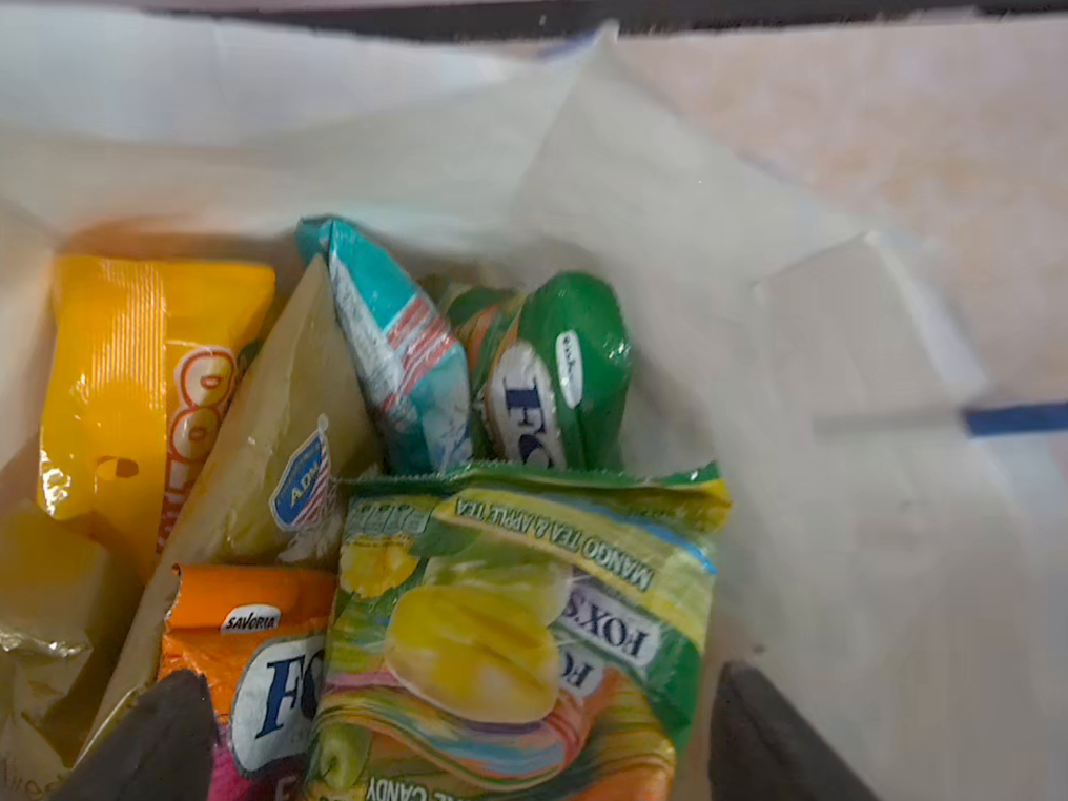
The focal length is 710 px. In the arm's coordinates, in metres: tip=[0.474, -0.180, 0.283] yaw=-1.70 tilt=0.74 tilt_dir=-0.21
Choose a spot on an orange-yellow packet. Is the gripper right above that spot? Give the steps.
Orange-yellow packet: pixel (158, 324)
Spot straight below the gripper: (418, 613)
Error right in the image ≈ -0.083 m
Error up in the image ≈ 0.080 m
Image right, in the arm's axes = (cos(yaw), sin(yaw)) = (cos(-1.70), sin(-1.70)) = (-0.129, -0.992)
Image up, in the arm's axes = (-sin(yaw), cos(yaw)) = (0.992, -0.129)
Move = error right × image right + error up × image up = -0.083 × (-0.129, -0.992) + 0.080 × (0.992, -0.129) = (0.090, 0.072) m
New position = tip + move = (0.474, -0.180) + (0.090, 0.072) = (0.564, -0.108) m
Distance to move = √(0.090² + 0.072²) = 0.115 m
Lined up (within 0.02 m)? 0.115 ≥ 0.02, so no
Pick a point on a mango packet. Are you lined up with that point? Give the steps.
Mango packet: pixel (521, 587)
Spot straight below the gripper: (418, 613)
Error right in the image ≈ 0.027 m
Error up in the image ≈ 0.007 m
Image right, in the arm's axes = (cos(yaw), sin(yaw)) = (cos(-1.70), sin(-1.70)) = (-0.129, -0.992)
Image up, in the arm's axes = (-sin(yaw), cos(yaw)) = (0.992, -0.129)
Move = error right × image right + error up × image up = 0.027 × (-0.129, -0.992) + 0.007 × (0.992, -0.129) = (0.003, -0.028) m
New position = tip + move = (0.474, -0.180) + (0.003, -0.028) = (0.477, -0.208) m
Distance to move = √(0.003² + (-0.028)²) = 0.028 m
Lined up (within 0.02 m)? 0.028 ≥ 0.02, so no
